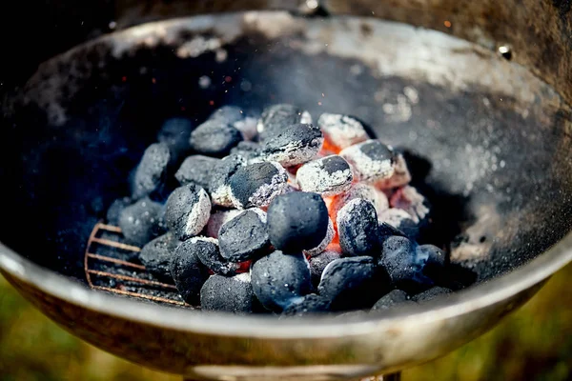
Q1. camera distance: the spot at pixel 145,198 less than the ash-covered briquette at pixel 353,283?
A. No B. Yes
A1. A. No

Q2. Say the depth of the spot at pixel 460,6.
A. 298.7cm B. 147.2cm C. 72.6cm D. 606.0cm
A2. C. 72.6cm

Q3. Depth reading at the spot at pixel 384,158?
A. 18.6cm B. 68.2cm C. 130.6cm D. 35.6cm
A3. B. 68.2cm

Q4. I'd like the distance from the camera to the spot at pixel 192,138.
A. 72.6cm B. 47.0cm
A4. A. 72.6cm

